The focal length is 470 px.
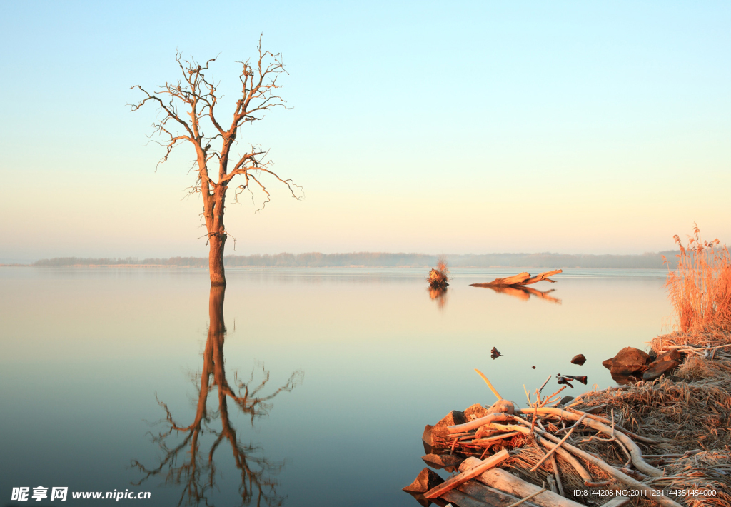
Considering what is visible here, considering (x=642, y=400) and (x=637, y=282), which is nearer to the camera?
(x=642, y=400)

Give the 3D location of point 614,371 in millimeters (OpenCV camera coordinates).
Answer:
(3646, 1727, 6906)

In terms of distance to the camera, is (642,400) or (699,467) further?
(642,400)

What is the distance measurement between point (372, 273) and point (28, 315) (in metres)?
44.5

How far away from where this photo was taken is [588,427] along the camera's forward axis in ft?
13.2

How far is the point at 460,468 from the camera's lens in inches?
142

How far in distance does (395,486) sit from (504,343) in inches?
230

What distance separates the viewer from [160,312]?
1267 centimetres

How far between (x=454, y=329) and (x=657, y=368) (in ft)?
14.5

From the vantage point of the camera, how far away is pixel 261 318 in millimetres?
11938

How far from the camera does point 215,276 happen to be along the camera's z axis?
73.4 feet

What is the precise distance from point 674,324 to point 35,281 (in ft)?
100

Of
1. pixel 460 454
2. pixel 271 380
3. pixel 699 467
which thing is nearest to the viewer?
pixel 699 467

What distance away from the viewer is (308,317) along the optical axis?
12.2 metres

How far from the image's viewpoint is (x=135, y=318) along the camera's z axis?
11453 millimetres

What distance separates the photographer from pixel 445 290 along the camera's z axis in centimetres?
2386

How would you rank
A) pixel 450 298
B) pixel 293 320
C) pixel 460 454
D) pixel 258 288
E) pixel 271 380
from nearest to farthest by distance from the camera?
pixel 460 454, pixel 271 380, pixel 293 320, pixel 450 298, pixel 258 288

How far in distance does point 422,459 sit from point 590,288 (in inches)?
946

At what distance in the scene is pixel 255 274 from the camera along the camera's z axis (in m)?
47.7

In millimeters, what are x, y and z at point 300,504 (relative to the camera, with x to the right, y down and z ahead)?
(-418, 1624, 3059)

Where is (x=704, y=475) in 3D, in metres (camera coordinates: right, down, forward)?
(2.21, 1.45, 3.09)

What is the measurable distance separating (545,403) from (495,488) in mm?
1270

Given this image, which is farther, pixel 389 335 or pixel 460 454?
pixel 389 335
